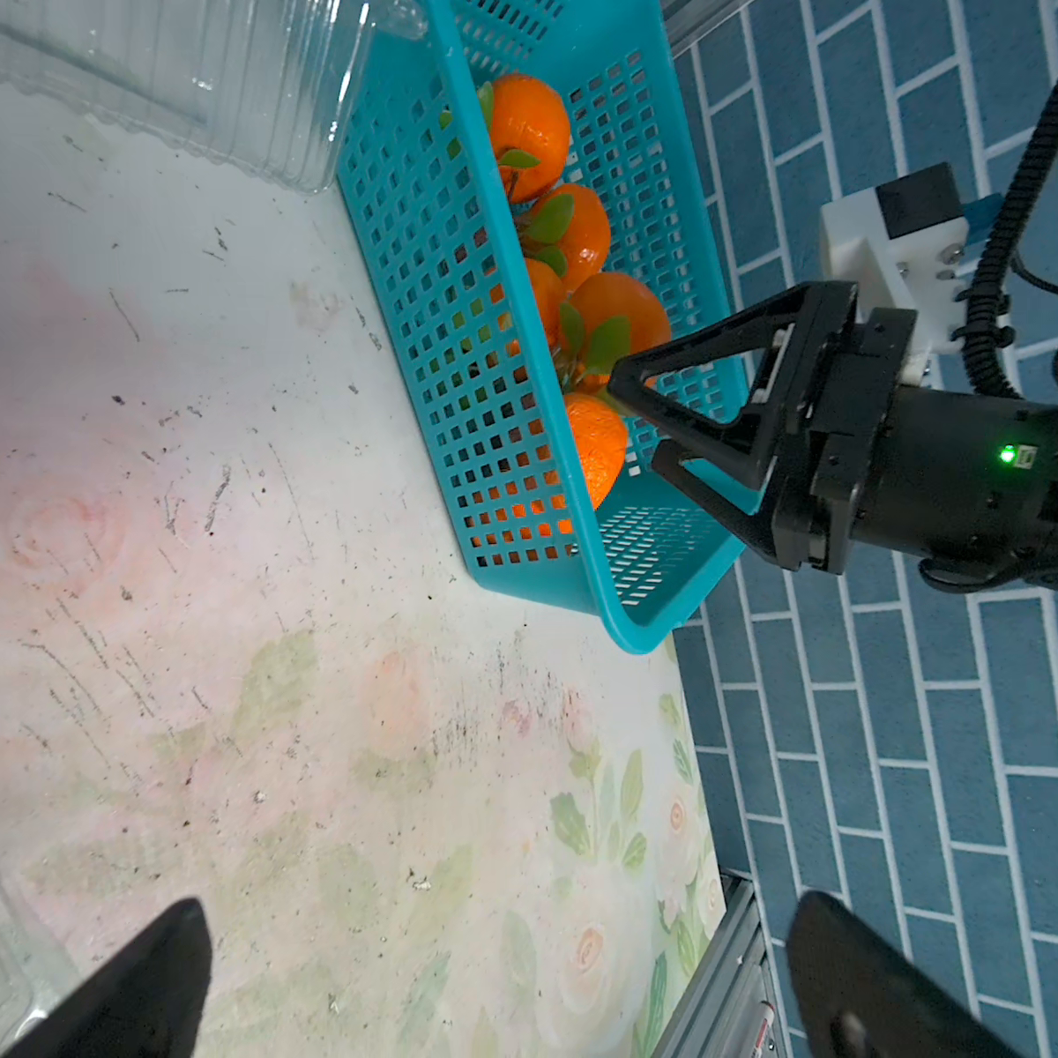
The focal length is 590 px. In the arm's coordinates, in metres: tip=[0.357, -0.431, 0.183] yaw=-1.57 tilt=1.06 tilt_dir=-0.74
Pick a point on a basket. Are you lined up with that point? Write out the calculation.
Basket: at (434, 275)
Spot straight below the gripper: (121, 800)
Error right in the image ≈ 0.078 m
Error up in the image ≈ 0.204 m
Image right, in the arm's axes = (cos(yaw), sin(yaw)) = (cos(-1.57), sin(-1.57)) = (0.001, -1.000)
Image up, in the arm's axes = (-sin(yaw), cos(yaw)) = (1.000, 0.001)
Move = error right × image right + error up × image up = 0.078 × (0.001, -1.000) + 0.204 × (1.000, 0.001) = (0.204, -0.078) m
New position = tip + move = (0.357, -0.431) + (0.204, -0.078) = (0.561, -0.509) m
Length of the move = √(0.204² + (-0.078)²) = 0.218 m
Lined up (within 0.02 m)? 0.218 ≥ 0.02, so no
